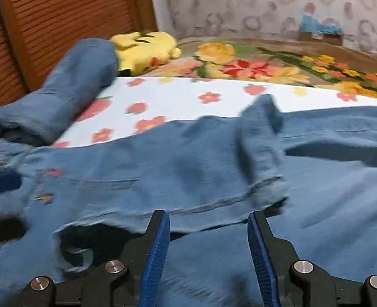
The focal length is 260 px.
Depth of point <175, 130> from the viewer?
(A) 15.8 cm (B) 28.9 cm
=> B
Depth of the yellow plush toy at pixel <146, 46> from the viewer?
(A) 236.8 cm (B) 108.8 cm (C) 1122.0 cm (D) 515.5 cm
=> B
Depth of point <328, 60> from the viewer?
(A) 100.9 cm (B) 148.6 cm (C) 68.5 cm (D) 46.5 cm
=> A
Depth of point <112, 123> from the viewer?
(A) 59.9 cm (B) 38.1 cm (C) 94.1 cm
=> B
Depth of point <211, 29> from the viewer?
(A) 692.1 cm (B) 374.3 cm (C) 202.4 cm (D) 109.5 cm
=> C
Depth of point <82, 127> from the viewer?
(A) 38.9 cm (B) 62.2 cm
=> A
